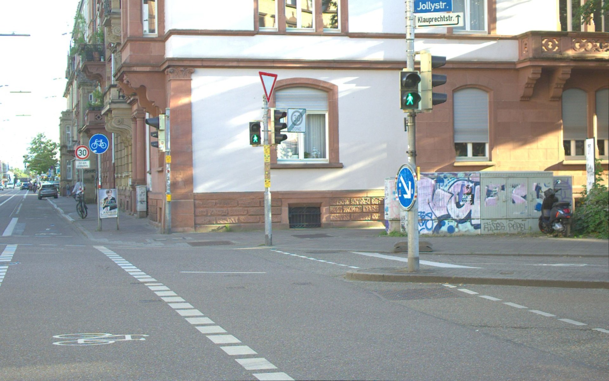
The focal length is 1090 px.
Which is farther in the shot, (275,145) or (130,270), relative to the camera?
(275,145)

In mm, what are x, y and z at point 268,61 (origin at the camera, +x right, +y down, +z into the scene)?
(-959, -3531, 30978)

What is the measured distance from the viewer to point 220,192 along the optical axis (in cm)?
3088

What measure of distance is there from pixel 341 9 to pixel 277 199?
43.5 feet

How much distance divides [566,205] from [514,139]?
6702 mm

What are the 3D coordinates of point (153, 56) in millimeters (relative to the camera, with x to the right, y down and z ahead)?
(-4409, -3803, 32037)

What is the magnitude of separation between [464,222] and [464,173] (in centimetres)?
124

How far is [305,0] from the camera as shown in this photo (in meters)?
31.7

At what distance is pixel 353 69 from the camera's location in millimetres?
31792

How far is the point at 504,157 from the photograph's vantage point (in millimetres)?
32731

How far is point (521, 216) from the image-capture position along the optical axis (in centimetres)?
2815

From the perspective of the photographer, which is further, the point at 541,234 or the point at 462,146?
the point at 462,146

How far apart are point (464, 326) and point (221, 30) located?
823 inches

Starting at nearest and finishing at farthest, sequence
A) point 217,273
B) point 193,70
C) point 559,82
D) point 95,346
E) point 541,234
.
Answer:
point 95,346 < point 217,273 < point 541,234 < point 193,70 < point 559,82

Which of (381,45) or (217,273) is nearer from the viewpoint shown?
(217,273)

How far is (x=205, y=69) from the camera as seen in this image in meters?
30.8

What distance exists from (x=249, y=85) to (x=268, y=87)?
1.80 feet

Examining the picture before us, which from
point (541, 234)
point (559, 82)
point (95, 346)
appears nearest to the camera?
point (95, 346)

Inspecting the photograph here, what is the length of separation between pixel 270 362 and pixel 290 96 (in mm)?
23033

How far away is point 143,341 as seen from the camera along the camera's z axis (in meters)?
9.98

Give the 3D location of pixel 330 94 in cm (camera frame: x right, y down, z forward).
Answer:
(82, -267, 3187)

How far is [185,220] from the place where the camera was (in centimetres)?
3052

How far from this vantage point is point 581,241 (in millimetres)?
25424
